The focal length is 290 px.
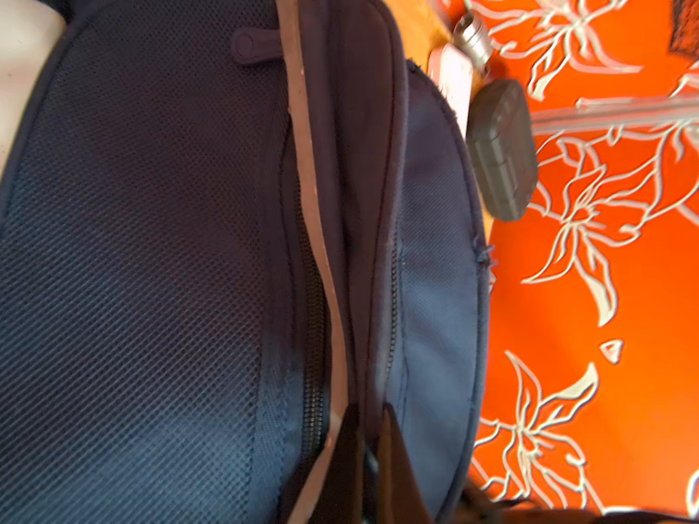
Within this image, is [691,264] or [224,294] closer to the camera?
[224,294]

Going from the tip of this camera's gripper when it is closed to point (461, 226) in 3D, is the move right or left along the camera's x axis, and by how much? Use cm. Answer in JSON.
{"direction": "right", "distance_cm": 4.3}

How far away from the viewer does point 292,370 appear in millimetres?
118

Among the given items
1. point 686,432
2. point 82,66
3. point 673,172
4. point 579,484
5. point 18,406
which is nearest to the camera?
point 18,406

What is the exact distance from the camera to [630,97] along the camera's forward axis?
1.724ft

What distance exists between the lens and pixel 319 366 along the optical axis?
0.389ft

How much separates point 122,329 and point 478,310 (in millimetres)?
138

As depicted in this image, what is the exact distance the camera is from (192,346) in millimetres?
115

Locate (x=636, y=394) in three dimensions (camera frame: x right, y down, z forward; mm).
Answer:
(532, 229, 518)

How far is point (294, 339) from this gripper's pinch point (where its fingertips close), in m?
0.041

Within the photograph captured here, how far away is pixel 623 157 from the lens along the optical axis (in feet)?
1.834

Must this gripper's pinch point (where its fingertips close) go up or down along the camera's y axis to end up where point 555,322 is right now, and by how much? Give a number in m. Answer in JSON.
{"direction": "down", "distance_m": 0.076}

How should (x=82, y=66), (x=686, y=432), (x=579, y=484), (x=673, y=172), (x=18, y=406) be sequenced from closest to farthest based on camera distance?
(x=18, y=406) < (x=82, y=66) < (x=686, y=432) < (x=673, y=172) < (x=579, y=484)

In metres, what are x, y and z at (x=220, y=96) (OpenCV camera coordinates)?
(-0.058, -0.071, 0.136)

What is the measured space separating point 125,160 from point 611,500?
0.844 meters

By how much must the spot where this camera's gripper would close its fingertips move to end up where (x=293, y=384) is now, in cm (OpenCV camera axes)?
(-2.7, -0.4, 2.2)

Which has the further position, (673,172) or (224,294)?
(673,172)

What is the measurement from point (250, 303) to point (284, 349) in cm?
2.2

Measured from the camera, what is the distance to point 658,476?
0.489 meters

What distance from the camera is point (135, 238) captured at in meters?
0.121

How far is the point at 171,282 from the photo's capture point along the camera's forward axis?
0.120 metres

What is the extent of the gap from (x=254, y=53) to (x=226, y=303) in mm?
104

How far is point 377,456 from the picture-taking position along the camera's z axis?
0.251 feet

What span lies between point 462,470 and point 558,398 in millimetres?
654

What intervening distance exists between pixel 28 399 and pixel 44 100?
105 millimetres

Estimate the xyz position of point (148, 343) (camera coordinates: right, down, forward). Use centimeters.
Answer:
(-7.3, 2.8, 11.4)
